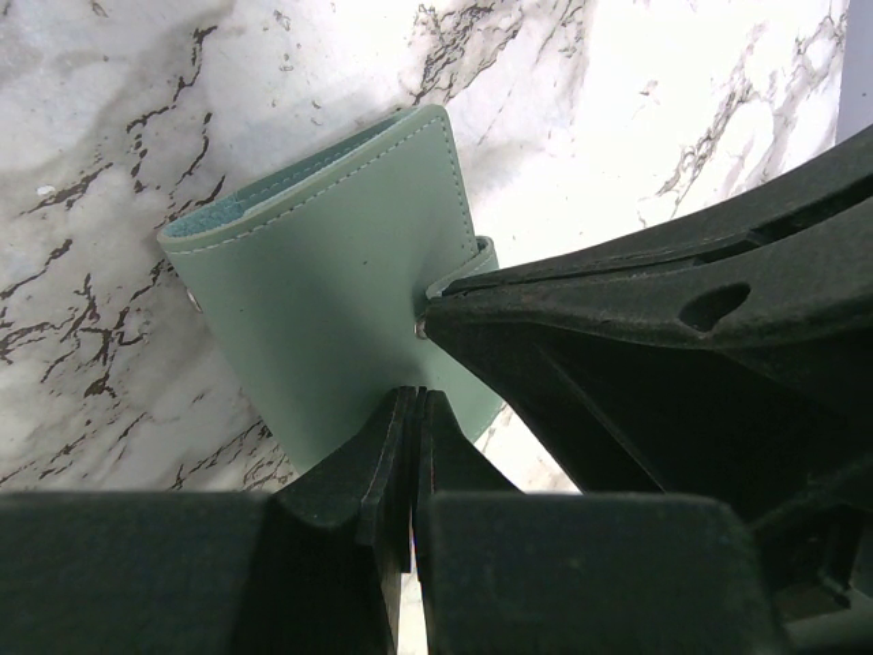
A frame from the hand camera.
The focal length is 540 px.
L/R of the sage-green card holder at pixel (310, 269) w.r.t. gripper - Left
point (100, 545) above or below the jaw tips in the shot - Below
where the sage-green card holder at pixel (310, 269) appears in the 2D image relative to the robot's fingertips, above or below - Above
